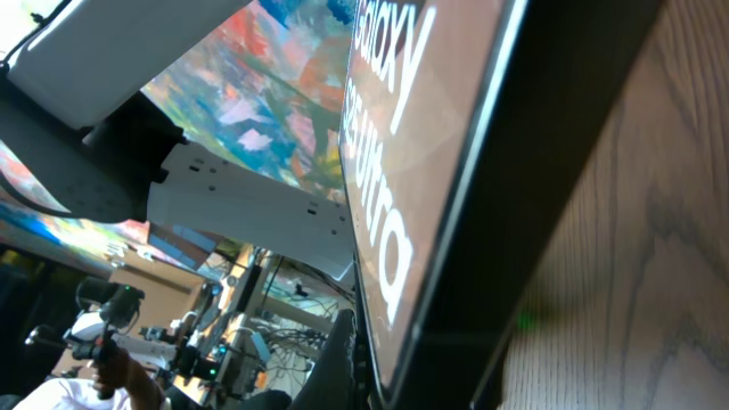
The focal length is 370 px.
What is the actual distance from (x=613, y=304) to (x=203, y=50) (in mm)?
1131

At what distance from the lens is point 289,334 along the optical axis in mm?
1821

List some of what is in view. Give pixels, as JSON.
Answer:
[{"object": "phone", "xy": [457, 136]}]

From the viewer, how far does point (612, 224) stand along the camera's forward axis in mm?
338

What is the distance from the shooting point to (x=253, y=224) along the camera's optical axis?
0.317 meters

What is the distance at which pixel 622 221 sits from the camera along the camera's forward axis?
0.331 metres

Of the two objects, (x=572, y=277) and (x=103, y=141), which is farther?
(x=572, y=277)

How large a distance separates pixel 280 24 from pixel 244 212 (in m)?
0.735

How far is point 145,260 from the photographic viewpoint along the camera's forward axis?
3.612 m

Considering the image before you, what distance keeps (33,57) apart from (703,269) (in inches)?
18.08

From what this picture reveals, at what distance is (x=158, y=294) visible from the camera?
3781mm

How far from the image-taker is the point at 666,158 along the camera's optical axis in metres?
0.321

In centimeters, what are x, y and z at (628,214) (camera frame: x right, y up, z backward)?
(24.0, -1.0, -32.8)

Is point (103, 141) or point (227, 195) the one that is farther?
point (227, 195)

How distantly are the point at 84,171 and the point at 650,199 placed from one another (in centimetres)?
44.9

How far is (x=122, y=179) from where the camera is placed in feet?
0.885

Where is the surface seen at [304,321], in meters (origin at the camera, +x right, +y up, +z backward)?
(-0.271, -0.570, -1.775)

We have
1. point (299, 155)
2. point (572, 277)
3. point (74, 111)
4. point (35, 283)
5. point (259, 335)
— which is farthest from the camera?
point (35, 283)
